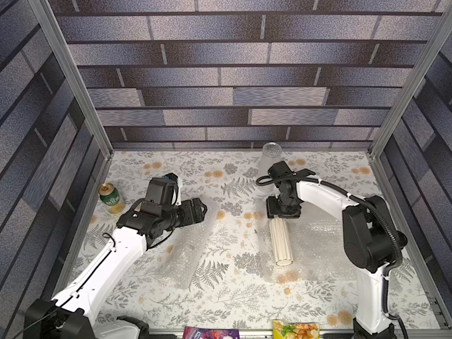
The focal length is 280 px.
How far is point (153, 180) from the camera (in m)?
0.638
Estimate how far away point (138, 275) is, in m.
0.889
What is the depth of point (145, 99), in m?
1.078
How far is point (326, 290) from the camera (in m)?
0.860
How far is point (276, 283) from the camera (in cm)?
87.3
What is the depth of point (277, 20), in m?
0.869
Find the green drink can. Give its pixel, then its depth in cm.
(109, 194), 95.5 cm
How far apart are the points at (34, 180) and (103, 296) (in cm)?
51.5
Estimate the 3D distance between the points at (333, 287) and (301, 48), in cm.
77.9
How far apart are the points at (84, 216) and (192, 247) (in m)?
0.503
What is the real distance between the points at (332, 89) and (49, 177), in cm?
102.4
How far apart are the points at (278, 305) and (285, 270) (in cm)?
11.2
